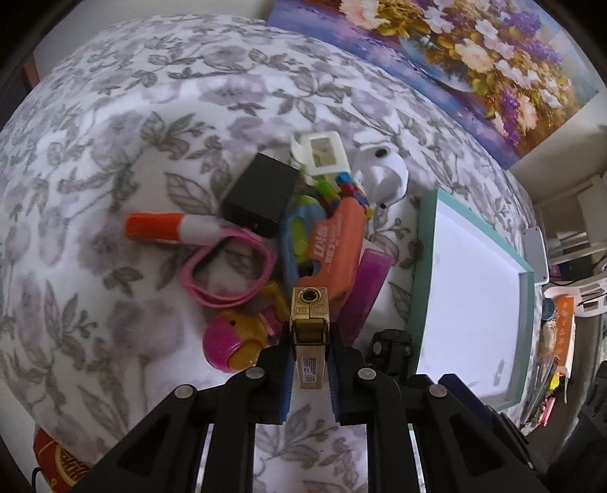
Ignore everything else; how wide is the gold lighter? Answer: 0.016 m
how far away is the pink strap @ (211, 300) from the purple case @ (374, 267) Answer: 0.104 m
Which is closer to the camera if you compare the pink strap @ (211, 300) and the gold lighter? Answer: the gold lighter
